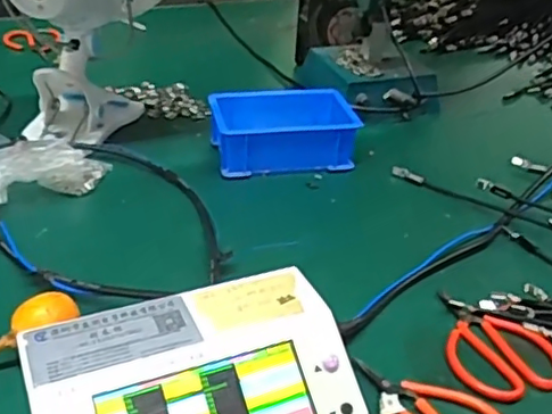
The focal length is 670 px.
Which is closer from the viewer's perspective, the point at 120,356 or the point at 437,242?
the point at 120,356

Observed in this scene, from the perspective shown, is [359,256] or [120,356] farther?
[359,256]

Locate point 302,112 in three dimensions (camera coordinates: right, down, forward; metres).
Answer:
(0.028, -0.102, 0.724)

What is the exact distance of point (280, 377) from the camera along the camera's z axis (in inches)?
14.49

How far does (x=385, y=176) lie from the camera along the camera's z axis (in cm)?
69.1

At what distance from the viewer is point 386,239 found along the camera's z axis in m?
0.597

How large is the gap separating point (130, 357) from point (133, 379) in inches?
0.44

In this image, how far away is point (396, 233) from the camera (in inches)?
23.79

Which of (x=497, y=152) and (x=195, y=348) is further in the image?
(x=497, y=152)

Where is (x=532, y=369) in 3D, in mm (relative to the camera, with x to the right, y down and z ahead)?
(174, 110, 462)

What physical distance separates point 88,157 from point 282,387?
39.5 cm

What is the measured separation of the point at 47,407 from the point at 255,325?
0.117m

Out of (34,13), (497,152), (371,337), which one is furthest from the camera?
(497,152)

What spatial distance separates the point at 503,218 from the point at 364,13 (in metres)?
0.319

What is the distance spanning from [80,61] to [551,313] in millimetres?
516

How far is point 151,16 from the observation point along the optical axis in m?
1.056

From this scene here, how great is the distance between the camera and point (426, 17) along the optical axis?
1.063 metres

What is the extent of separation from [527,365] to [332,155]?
0.294 metres

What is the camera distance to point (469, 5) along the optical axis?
1.051 metres

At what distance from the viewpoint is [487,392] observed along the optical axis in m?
0.444

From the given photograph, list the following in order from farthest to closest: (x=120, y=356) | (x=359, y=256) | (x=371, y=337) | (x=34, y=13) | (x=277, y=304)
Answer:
1. (x=34, y=13)
2. (x=359, y=256)
3. (x=371, y=337)
4. (x=277, y=304)
5. (x=120, y=356)

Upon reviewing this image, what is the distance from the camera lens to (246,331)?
0.375m

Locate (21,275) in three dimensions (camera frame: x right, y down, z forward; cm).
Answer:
(-20.3, 5.5, 53.2)
